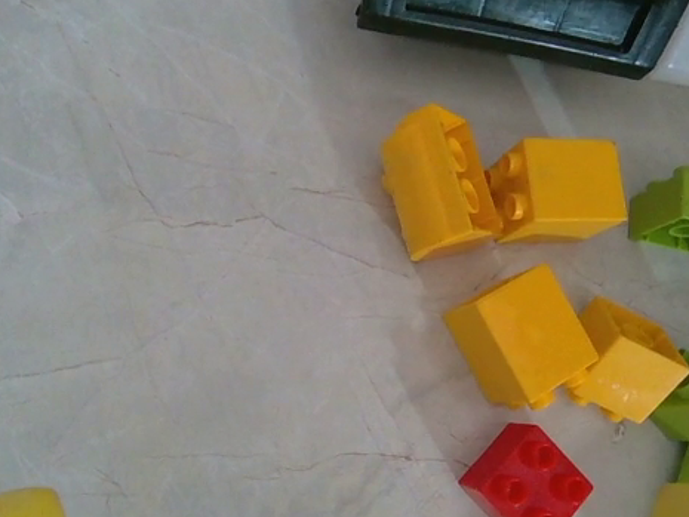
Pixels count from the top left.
### What's the camera's distance to the counter at 110,237?
20.4 centimetres

### What distance is the red brick at 526,485 from the camera at?
19.1 centimetres

### Okay, the point at 489,498 versus the point at 411,262: which one's closer to the camera?
The point at 489,498

### How far into the scene is the point at 37,34, counting from the camera?
21.6 centimetres

### What's the range from the camera to the point at 248,73?
23.0 centimetres

### distance camera the point at 62,8
22.1 centimetres

### What's the range from the camera to the point at 390,396?
21.0 centimetres

